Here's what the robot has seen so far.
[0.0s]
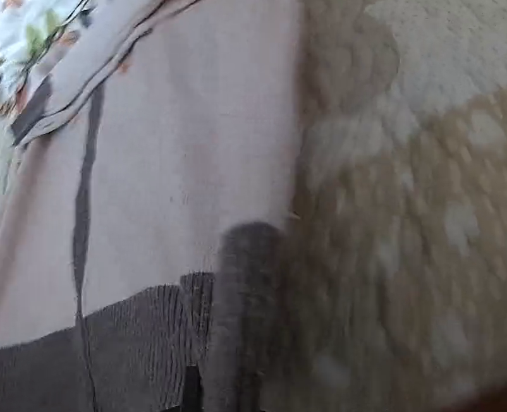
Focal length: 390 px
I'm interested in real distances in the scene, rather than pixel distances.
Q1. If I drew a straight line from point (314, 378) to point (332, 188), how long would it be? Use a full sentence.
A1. As the crow flies, point (314, 378) to point (332, 188) is 7.2cm.

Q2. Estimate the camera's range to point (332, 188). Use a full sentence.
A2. Relative to the camera, point (332, 188) sits at a depth of 14.9cm.

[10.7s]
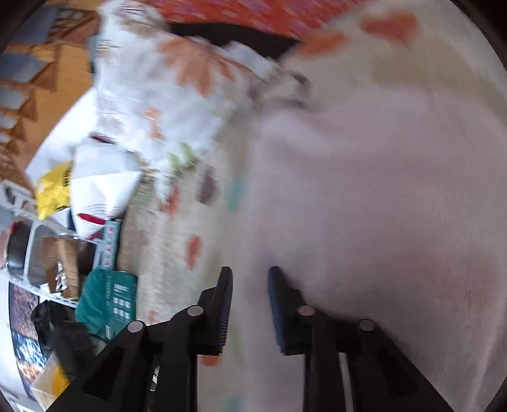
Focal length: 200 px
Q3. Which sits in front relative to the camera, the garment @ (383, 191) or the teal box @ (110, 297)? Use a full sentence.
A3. Of the garment @ (383, 191) and the teal box @ (110, 297), the one in front from the camera's view is the garment.

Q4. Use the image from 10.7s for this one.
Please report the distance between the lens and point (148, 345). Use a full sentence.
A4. Seen from the camera, point (148, 345) lies at a depth of 5.4cm.

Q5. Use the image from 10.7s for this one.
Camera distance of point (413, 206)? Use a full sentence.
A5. By my estimate, point (413, 206) is 8.8cm from the camera.

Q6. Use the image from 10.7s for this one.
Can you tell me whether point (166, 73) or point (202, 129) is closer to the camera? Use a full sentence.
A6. Of the two, point (166, 73) and point (202, 129), the one nearest the camera is point (166, 73).

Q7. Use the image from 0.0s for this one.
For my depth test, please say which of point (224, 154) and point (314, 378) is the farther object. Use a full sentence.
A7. Looking at point (224, 154) and point (314, 378), the one further back is point (224, 154).

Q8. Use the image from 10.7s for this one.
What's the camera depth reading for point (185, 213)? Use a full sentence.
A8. From where the picture was taken, point (185, 213) is about 39.5cm away.

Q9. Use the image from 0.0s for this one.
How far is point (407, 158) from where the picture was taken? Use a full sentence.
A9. Point (407, 158) sits 13.4cm from the camera.

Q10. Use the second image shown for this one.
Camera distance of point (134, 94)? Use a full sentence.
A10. Measured from the camera, point (134, 94) is 30.7cm away.

